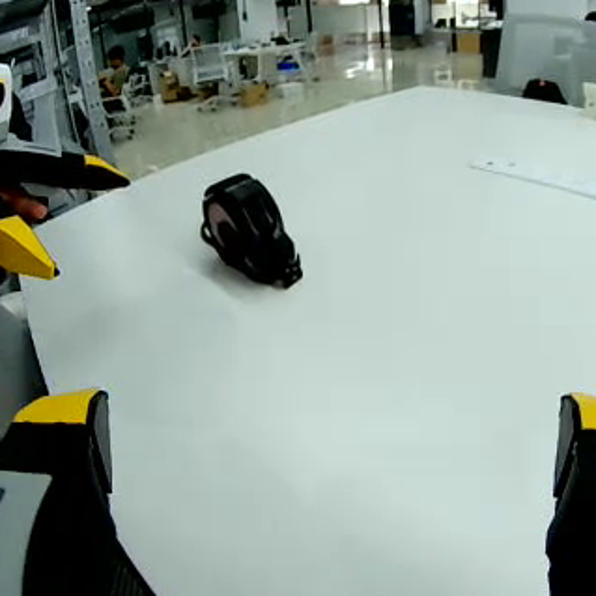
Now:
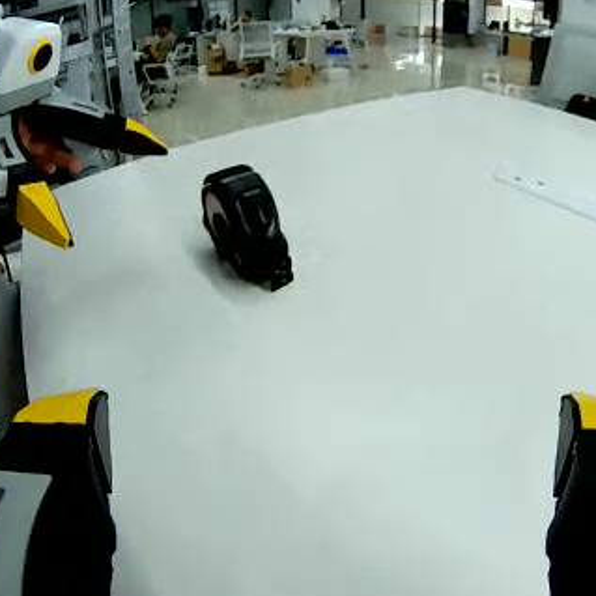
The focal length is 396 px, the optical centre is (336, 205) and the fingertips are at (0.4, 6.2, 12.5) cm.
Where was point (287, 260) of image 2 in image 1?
[295, 259]
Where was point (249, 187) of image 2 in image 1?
[252, 193]
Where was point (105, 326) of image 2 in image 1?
[115, 345]
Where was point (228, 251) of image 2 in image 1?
[237, 256]
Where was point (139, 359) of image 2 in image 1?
[147, 372]
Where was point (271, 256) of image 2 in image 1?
[279, 257]
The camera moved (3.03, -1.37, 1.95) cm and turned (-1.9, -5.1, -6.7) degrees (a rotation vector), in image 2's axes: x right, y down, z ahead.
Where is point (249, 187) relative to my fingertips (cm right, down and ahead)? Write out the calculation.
In image 1: (252, 193)
Lens distortion: small
Corrected for the turn = (252, 193) rotated by (1.9, 5.1, 6.7) degrees = (291, 173)
Parallax in x = 291 - 249 = 42 px
Pixels from centre = 291 - 336 = -45 px
Depth = (focal length · move right - pixels from centre · move ahead) / parallax = (396 · 3.03 - (-45) · 1.95) / 42 = (1199.88 - (-87.75)) / 42 = 1287.63 / 42 = 30.7 cm
Right of the camera ≈ -6.9 cm
Down from the camera ≈ -1.4 cm
From the fingertips = (right, down, depth) - fingertips = (-6.9, -1.4, 30.7) - (0.4, 6.2, 12.5) = (-7.3, -7.6, 18.2) cm
Between the fingers? no
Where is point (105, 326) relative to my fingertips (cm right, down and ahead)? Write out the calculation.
In image 1: (115, 345)
Lens distortion: too large to triangulate
Estimated depth ≈ 27.3 cm
Right of the camera ≈ -18.8 cm
Down from the camera ≈ 9.8 cm
From the fingertips = (right, down, depth) - fingertips = (-18.8, 9.8, 27.3) - (0.4, 6.2, 12.5) = (-19.2, 3.6, 14.8) cm
Between the fingers? no
